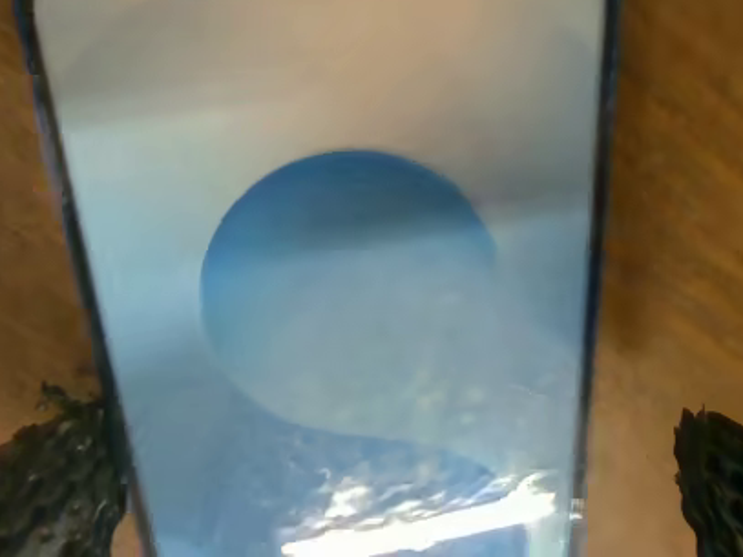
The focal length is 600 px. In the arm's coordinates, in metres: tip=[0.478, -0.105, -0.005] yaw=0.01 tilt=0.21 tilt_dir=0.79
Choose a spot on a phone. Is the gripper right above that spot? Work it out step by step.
Phone: at (340, 265)
Going straight down, the gripper lands at: (405, 429)
Error right in the image: about -0.010 m
Error up in the image: about 0.029 m
Image right, in the arm's axes = (cos(yaw), sin(yaw)) = (cos(0.01), sin(0.01)) = (1.000, 0.010)
Image up, in the arm's axes = (-sin(yaw), cos(yaw)) = (-0.010, 1.000)
Move = error right * image right + error up * image up = -0.010 * (1.000, 0.010) + 0.029 * (-0.010, 1.000) = (-0.010, 0.029) m
Goal = tip + move = (0.478, -0.105) + (-0.010, 0.029) = (0.468, -0.076) m
Distance to move = sqrt((-0.010)^2 + 0.029^2) = 0.031 m
Lined up (within 0.02 m)? 0.031 >= 0.02, so no
